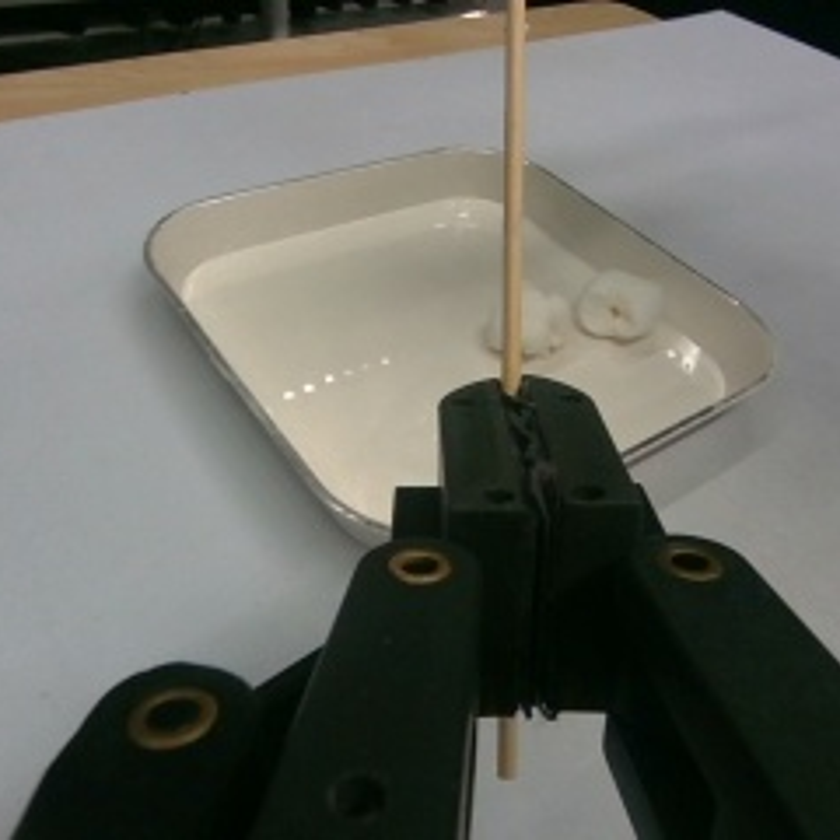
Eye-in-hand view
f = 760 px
Query: In the real world, how wide is the white marshmallow at pixel column 621, row 306?
Result: about 2.4 centimeters
Query: Compute the depth of the white marshmallow at pixel column 621, row 306 in camera coordinates.
Result: about 23.6 centimeters
